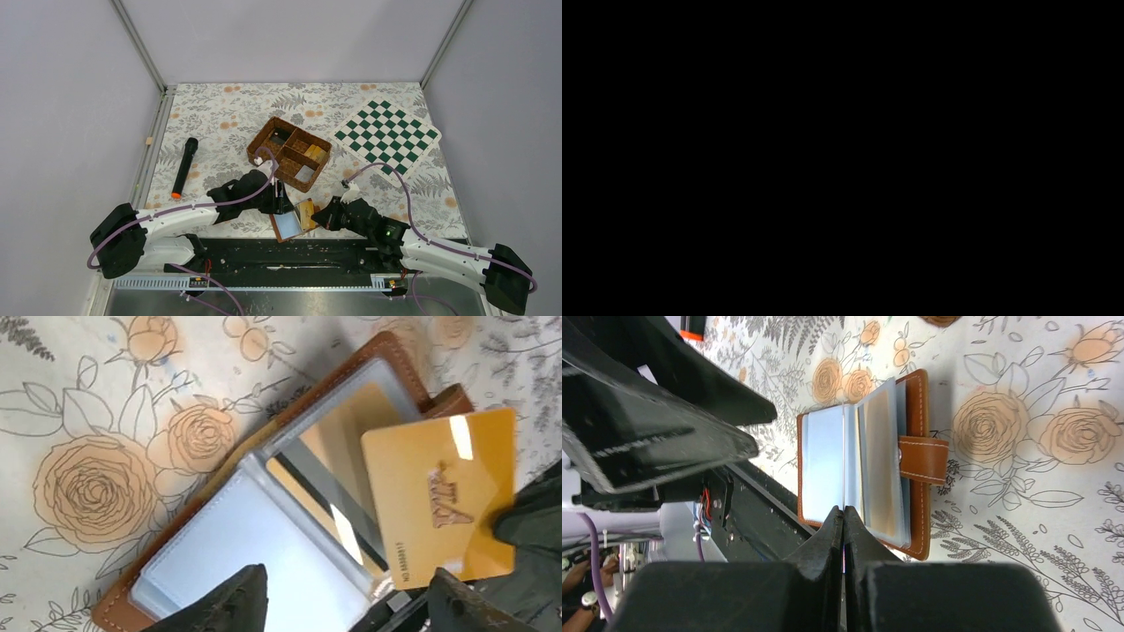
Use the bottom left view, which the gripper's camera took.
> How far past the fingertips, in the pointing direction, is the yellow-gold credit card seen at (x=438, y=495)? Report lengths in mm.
48 mm.
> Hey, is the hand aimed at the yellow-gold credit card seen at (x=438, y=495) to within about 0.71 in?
Nope
